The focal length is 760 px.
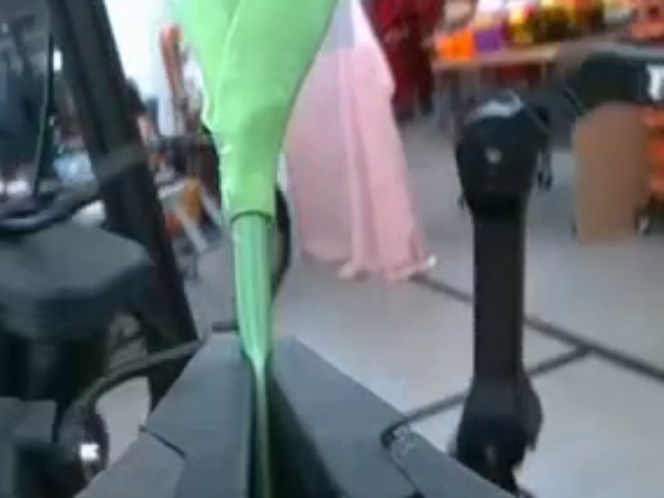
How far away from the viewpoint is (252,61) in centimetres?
11.6

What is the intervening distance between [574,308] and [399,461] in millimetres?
3664

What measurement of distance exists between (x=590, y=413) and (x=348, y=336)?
132.2cm

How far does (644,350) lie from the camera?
306.2 centimetres

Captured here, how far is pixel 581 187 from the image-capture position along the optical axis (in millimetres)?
4237

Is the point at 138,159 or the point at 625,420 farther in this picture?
the point at 625,420

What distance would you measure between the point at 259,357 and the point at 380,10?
6.028 metres

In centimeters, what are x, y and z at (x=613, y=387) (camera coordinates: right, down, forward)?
(95.5, 48.2, 284.4)

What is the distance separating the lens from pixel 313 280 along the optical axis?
4.694 meters

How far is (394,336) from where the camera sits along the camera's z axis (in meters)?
3.658

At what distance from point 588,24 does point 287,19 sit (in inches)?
181.31

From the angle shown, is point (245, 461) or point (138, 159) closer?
point (245, 461)

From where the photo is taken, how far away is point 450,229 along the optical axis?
5.060 metres

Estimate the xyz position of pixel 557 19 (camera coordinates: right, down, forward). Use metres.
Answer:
(1.219, -1.275, 4.468)

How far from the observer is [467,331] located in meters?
3.535

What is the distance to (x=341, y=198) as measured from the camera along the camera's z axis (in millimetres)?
4355

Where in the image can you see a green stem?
(241,168)

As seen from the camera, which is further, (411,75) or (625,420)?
(411,75)
